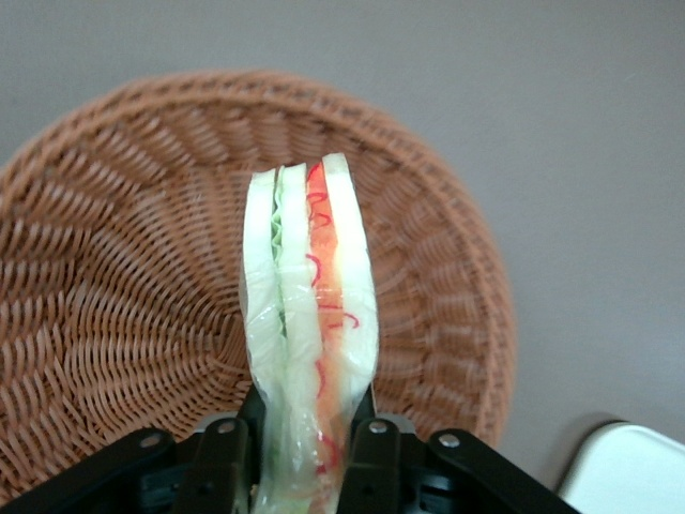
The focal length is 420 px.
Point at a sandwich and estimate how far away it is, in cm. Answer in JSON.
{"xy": [309, 310], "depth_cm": 13.6}
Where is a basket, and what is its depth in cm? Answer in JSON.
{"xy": [118, 301], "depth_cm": 24.1}
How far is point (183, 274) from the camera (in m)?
0.243
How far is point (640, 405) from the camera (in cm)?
30.4
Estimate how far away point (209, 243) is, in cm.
24.3
